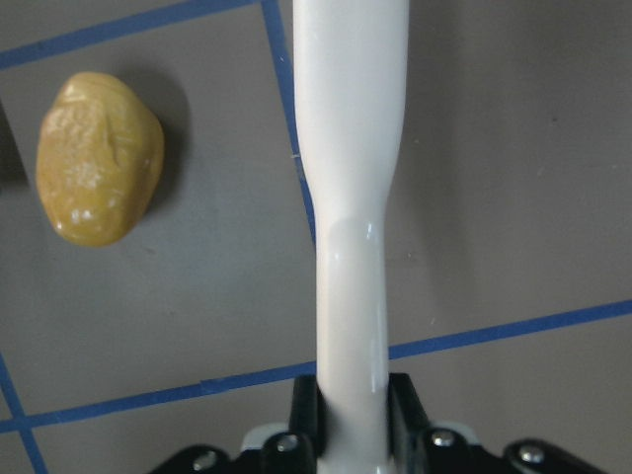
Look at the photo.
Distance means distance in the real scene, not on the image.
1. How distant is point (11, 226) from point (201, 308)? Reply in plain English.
Roughly 13.3 centimeters.
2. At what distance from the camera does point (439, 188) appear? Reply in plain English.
The depth is 28.2 centimeters.
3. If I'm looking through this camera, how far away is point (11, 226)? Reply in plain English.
29.5 centimeters from the camera.
